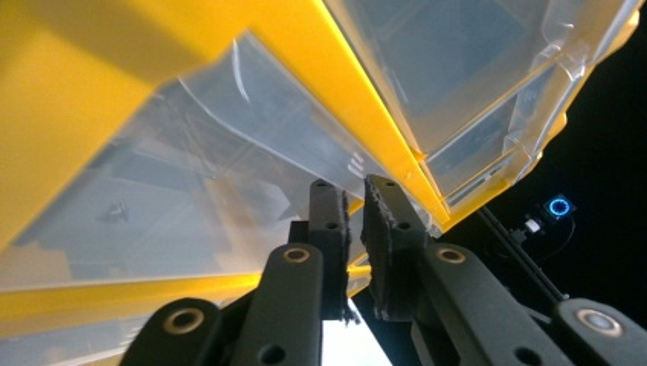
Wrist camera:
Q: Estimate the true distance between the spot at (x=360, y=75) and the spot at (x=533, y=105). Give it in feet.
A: 0.6 ft
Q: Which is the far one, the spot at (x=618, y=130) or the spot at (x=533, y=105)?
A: the spot at (x=618, y=130)
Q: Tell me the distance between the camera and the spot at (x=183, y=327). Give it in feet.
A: 0.2 ft
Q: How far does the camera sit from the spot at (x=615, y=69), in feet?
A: 4.2 ft
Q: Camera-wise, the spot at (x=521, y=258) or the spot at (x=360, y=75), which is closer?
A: the spot at (x=360, y=75)
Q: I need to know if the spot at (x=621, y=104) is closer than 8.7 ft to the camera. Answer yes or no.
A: yes
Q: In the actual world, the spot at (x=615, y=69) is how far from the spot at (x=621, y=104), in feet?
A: 0.5 ft
